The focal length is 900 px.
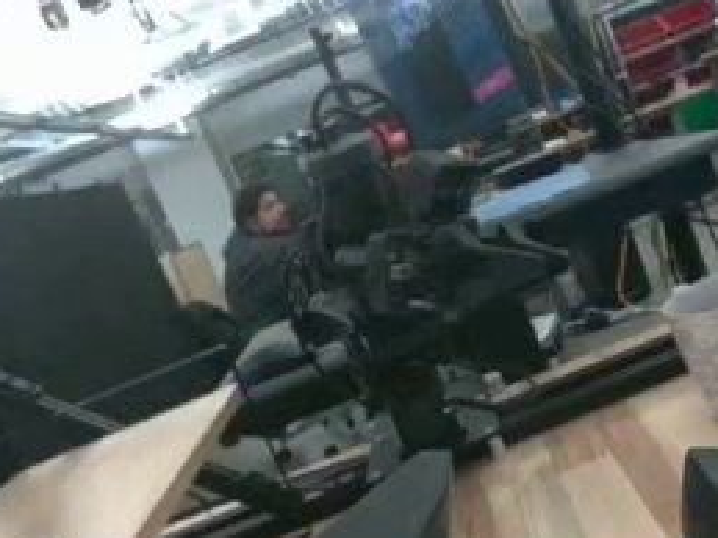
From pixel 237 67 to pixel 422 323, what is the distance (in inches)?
164.54

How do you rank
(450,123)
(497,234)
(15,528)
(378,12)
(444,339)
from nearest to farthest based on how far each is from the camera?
(15,528), (497,234), (444,339), (450,123), (378,12)

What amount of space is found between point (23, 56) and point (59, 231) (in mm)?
880

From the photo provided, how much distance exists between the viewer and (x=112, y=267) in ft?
14.996

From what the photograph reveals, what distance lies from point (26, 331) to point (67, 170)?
1.039 metres

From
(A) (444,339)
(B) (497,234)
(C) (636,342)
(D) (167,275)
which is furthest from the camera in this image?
(D) (167,275)

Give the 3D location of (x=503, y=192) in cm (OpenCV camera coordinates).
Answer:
(25.3, -13.1, 154.8)

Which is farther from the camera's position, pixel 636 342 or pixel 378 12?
pixel 378 12

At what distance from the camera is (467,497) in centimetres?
71.2

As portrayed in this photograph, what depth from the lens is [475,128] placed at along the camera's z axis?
118.8 cm

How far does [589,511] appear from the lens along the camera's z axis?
23.42 inches

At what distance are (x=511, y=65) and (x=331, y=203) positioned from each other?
1.306 feet

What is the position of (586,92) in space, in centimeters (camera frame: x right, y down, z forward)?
(40.3, -31.0, 156.6)

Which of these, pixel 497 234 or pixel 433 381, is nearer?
pixel 497 234

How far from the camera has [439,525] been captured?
86mm

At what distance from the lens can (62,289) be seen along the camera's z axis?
430.6cm

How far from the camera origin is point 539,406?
2.670 feet

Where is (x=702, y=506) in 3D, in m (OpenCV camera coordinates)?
(0.037, 0.026, 0.091)

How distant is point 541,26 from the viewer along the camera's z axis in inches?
64.60

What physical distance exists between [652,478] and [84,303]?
4043mm

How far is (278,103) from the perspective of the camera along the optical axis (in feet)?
15.699

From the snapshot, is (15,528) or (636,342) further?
(636,342)

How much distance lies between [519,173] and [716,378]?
1013 millimetres
